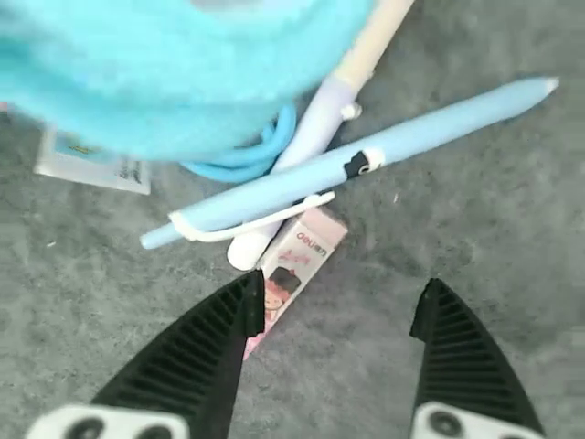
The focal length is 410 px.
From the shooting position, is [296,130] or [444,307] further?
[296,130]

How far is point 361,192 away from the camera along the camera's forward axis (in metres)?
0.150

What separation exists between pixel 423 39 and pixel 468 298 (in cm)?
9.6

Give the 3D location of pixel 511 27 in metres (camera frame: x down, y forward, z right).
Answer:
(-0.067, 0.144, 0.073)

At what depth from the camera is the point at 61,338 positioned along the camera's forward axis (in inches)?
6.16

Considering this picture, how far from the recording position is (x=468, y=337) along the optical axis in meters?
0.100

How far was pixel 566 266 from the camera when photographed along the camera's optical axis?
0.156 meters

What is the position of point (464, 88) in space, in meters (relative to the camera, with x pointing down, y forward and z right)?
(-0.046, 0.146, 0.058)

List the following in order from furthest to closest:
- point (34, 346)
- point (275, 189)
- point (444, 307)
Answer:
point (34, 346) > point (275, 189) > point (444, 307)

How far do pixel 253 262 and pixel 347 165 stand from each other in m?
0.048

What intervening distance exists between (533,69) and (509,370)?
109 mm

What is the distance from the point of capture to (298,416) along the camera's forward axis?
0.538 ft

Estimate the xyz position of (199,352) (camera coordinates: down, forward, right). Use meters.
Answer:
(0.030, 0.094, -0.023)

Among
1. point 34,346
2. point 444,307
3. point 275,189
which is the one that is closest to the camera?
point 444,307

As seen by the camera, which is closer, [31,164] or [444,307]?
[444,307]

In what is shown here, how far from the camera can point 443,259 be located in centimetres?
15.5

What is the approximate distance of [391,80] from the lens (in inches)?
5.70

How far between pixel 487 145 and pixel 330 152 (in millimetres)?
59

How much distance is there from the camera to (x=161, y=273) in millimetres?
153

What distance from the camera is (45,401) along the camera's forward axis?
0.161 meters

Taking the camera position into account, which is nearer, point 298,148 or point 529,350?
point 298,148

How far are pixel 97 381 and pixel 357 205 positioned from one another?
121 mm

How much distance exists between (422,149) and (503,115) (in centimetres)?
3.2
